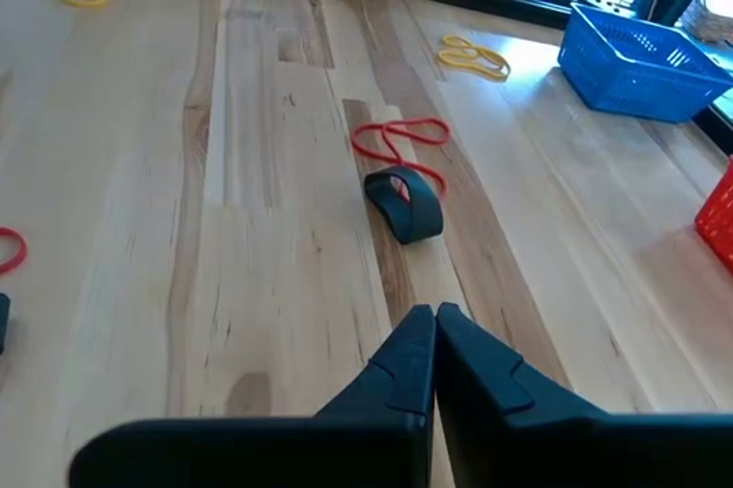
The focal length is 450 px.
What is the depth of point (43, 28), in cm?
28.1
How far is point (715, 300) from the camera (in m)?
0.299
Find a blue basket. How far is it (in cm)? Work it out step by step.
Pixel: (639, 73)
Opposite edges: (560, 50), (724, 92)
Size in pixels = √((724 - 560)² + (92 - 50)²) = 169 px
Actual size ≈ 16.2 cm
Depth = focal length · actual size / size in pixels = 450 · 16.2 / 169 = 43.1 cm
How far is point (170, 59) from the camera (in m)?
0.298
